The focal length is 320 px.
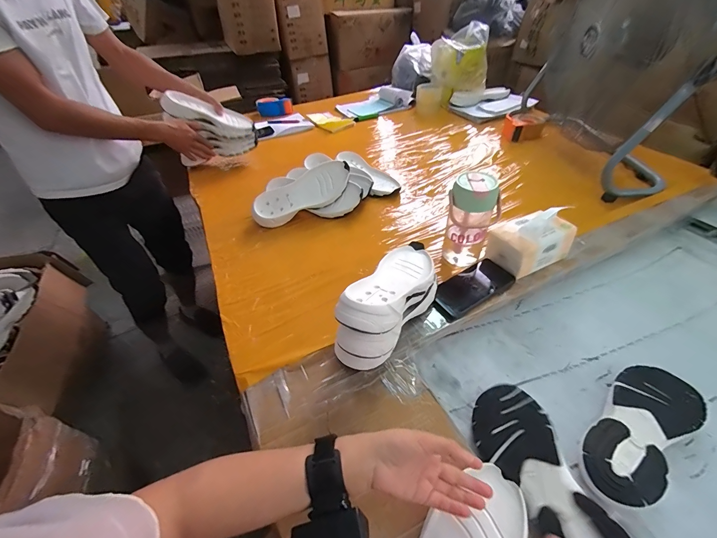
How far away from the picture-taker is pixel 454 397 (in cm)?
53.0

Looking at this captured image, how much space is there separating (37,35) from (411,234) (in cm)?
95.7

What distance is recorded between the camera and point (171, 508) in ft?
0.960

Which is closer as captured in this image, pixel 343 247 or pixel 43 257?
pixel 343 247

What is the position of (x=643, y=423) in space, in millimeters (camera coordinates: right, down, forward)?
(401, 217, 457)

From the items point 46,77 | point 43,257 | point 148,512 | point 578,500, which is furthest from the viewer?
point 43,257

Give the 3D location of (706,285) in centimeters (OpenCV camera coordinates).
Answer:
(74.0, 3.4, 68.9)

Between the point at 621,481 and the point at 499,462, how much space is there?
0.141 m

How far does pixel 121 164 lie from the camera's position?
946 millimetres

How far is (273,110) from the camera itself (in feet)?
4.879

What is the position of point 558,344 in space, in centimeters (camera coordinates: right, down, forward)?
(37.2, 14.0, 60.4)

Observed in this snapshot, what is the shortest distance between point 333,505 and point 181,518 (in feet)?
0.451

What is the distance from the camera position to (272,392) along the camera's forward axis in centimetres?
51.4

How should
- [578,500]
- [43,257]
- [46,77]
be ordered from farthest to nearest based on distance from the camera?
[43,257] → [46,77] → [578,500]

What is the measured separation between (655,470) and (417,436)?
329 mm

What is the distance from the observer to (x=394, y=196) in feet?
2.987

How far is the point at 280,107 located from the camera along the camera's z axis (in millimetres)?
1492

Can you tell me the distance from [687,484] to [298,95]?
278.0 cm

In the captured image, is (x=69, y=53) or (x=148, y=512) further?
(x=69, y=53)

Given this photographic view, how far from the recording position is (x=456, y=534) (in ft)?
1.193

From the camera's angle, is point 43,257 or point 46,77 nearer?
point 46,77

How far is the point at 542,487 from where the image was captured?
0.396 meters

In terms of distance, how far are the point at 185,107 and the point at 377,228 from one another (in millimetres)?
709
